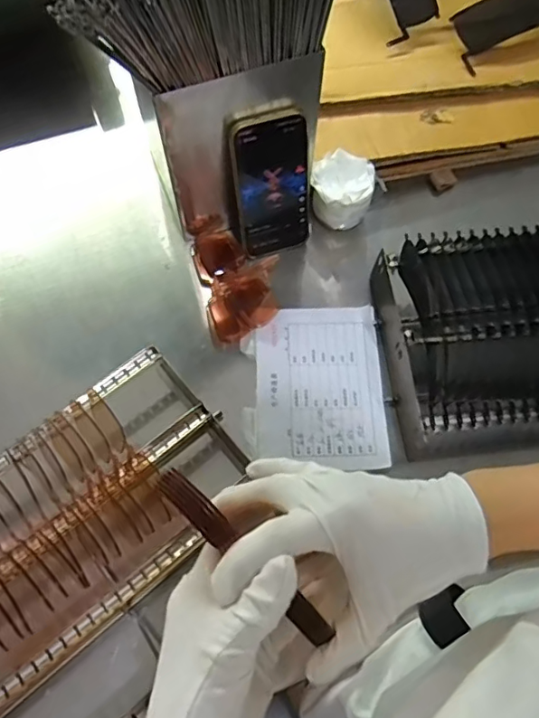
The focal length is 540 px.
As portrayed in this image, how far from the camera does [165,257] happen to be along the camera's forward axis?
615 millimetres

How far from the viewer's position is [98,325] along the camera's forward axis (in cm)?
58.1

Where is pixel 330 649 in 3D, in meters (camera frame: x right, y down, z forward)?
(0.033, 0.156, 0.292)

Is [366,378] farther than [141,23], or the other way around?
[366,378]

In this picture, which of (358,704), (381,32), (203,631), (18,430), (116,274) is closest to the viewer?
(203,631)

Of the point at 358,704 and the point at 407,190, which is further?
the point at 407,190

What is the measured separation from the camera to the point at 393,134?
647 mm

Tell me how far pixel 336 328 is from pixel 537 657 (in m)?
0.37

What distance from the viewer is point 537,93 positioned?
27.45 inches

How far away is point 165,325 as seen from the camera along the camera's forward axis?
1.893ft

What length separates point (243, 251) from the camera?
24.19 inches

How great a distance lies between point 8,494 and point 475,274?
51.4cm

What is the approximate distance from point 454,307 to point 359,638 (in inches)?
15.62

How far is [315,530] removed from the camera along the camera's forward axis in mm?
298

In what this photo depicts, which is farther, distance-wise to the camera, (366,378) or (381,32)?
(381,32)

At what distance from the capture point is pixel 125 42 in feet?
1.23

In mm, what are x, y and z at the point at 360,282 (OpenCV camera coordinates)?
(109, -92, 653)

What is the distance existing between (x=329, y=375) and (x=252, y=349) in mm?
84

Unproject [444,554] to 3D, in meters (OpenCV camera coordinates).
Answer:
(0.097, 0.108, 0.301)

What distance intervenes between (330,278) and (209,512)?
0.40 meters

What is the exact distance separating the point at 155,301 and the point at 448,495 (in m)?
0.38

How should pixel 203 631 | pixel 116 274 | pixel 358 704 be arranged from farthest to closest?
1. pixel 116 274
2. pixel 358 704
3. pixel 203 631

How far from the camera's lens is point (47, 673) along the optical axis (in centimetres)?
40.8
